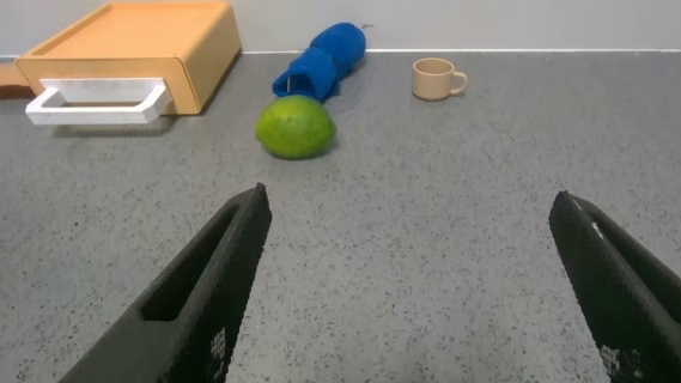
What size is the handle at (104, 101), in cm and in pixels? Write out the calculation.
Actual size ≈ 15.4 cm
Edges: (32, 101), (171, 101)
Size in the image = 171 - 32 = 139 px
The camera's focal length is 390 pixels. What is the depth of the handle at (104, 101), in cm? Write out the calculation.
Depth = focal length * actual size / size in the image = 390 * 15.4 / 139 = 43.2 cm
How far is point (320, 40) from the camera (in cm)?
53.7
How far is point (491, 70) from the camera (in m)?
0.593
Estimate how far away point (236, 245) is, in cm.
9.6
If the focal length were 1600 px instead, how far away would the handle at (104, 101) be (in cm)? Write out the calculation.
Depth = focal length * actual size / size in the image = 1600 * 15.4 / 139 = 177.3 cm
